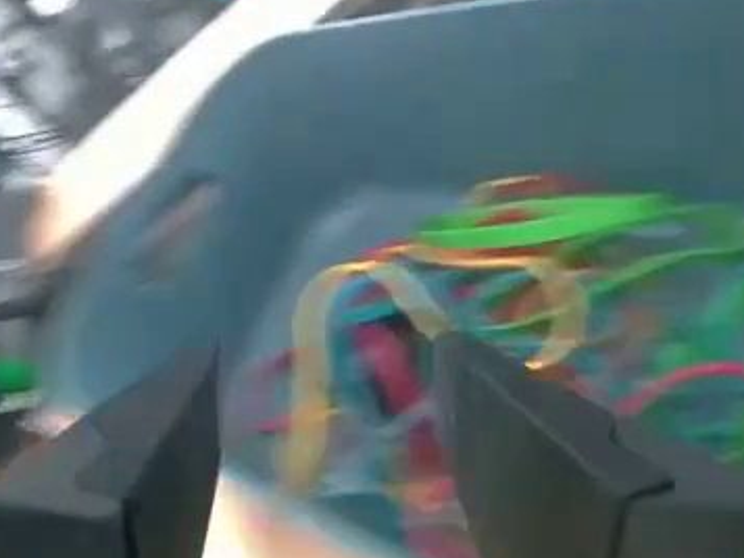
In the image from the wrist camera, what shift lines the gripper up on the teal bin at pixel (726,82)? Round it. Right: 10 cm / up: 4 cm.
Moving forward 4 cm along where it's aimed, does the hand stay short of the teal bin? Yes.
